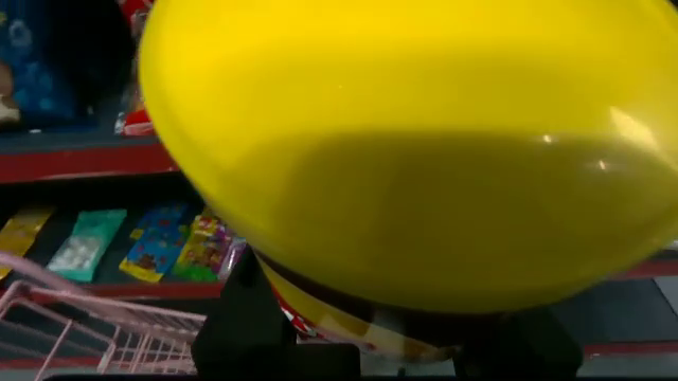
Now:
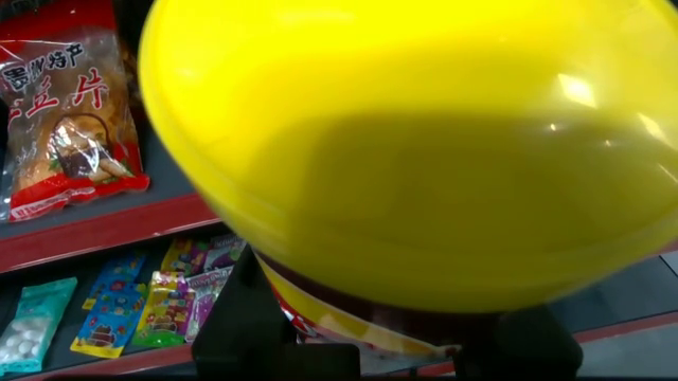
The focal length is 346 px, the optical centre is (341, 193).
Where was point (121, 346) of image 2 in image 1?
[161, 273]
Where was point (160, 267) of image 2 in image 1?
[201, 213]
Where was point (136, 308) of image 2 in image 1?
[177, 244]
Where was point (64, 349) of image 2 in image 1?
[112, 267]
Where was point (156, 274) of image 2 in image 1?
[198, 218]
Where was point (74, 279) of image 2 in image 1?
[125, 211]
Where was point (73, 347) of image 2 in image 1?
[122, 266]
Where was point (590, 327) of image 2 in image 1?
[584, 343]
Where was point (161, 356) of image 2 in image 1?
[194, 288]
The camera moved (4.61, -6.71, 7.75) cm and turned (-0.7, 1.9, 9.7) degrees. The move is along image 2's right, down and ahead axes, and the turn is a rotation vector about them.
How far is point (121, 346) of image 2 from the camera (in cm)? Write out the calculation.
Match in image 1: (161, 273)
Lens distortion: small
Without the rotation = (161, 273) rotated by (0.7, -1.9, -9.7) degrees = (163, 300)
Shift in y = 300 - 346 = -46 px
Pixels from centre = 300 - 193 = 107 px
Depth = (focal length × move down - pixels from centre × move ahead) / shift = (346 × (-6.71) - 107 × 7.75) / (-46) = (-2321.66 - 829.25) / (-46) = -3150.91 / (-46) = 68.5 cm
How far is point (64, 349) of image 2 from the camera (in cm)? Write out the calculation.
Match in image 1: (112, 267)
Lens distortion: small
Without the rotation = (112, 267) rotated by (0.7, -1.9, -9.7) degrees = (112, 303)
Shift in x = 112 - 64 = 48 px
Pixels from centre = 112 - 341 = -229 px
Depth = (focal length × move right - pixels from centre × move ahead) / shift = (346 × 4.61 - (-229) × 7.75) / 48 = (1595.06 - (-1774.75)) / 48 = 3369.81 / 48 = 70.2 cm
